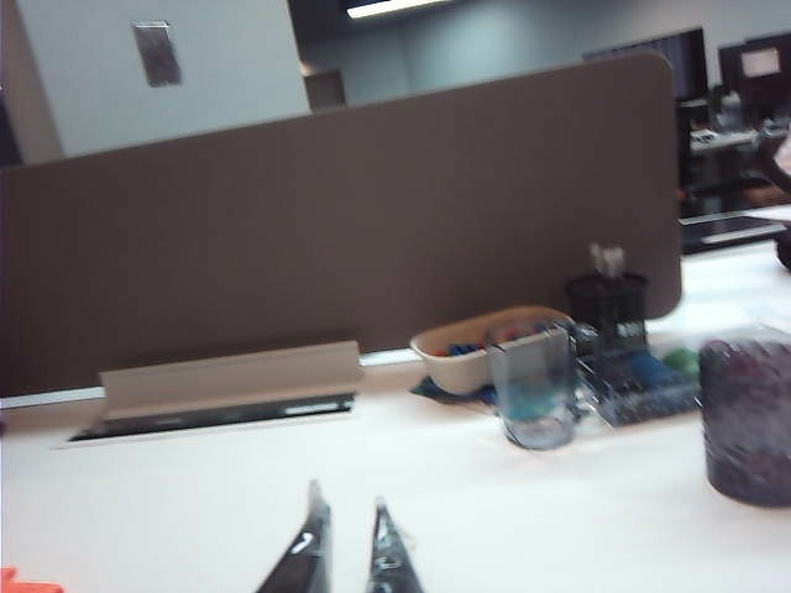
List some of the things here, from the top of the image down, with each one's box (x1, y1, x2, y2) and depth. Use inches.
1. black computer monitor: [582, 27, 708, 101]; 124.9 in
2. black computer monitor: [718, 32, 791, 120]; 115.1 in
3. brown desk divider: [0, 56, 680, 395]; 28.5 in
4. black pen holder: [565, 273, 648, 350]; 25.0 in
5. beige plastic bowl: [410, 306, 570, 395]; 24.3 in
6. clear glass mug: [486, 320, 576, 450]; 19.6 in
7. dark purple jar: [700, 341, 791, 507]; 15.4 in
8. green ball: [662, 347, 700, 379]; 22.0 in

